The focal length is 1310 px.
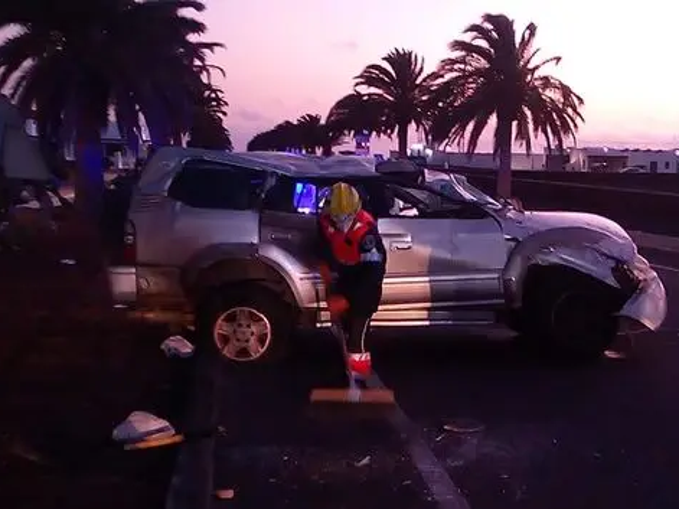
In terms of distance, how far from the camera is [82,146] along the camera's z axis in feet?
107

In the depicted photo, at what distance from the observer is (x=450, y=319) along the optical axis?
11.6 m

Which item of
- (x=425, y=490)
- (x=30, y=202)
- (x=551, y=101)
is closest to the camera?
(x=425, y=490)

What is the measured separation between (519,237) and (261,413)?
3323 millimetres

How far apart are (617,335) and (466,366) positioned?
161cm

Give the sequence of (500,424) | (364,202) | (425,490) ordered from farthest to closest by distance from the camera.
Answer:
1. (364,202)
2. (500,424)
3. (425,490)

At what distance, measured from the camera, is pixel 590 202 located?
125ft

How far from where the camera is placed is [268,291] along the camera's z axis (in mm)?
11424

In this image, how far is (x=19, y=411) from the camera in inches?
351

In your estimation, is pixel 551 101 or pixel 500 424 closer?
pixel 500 424

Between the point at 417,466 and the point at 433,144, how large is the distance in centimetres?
3982

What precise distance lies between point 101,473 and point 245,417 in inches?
83.1

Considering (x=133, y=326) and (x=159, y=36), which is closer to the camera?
(x=133, y=326)

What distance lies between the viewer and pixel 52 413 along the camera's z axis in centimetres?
892

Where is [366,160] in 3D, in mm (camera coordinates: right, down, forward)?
(289, -987, 13788)

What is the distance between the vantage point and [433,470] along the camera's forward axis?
25.6 feet

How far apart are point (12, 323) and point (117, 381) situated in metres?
3.49

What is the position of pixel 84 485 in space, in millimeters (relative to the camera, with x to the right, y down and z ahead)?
(-1360, 1233, 7103)

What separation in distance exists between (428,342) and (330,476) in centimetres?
542

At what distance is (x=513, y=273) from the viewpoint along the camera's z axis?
455 inches

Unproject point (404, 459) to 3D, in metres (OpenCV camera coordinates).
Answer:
(0.40, 1.27, 8.07)

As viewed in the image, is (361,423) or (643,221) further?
(643,221)

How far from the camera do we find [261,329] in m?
11.4
